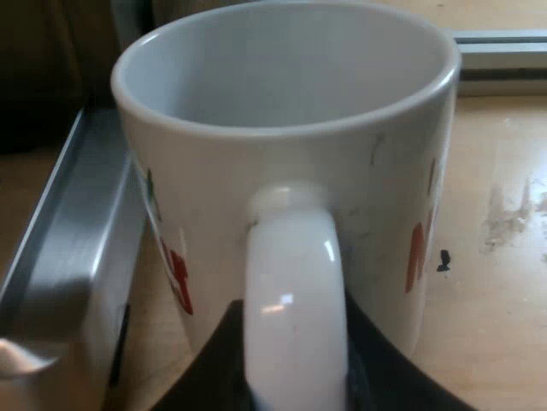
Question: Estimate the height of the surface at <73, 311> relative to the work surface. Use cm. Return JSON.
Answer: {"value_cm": 5}

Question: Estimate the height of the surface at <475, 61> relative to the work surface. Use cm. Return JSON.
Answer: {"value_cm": 3}

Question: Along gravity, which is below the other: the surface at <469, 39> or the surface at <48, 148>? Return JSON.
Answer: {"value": "surface at <469, 39>"}

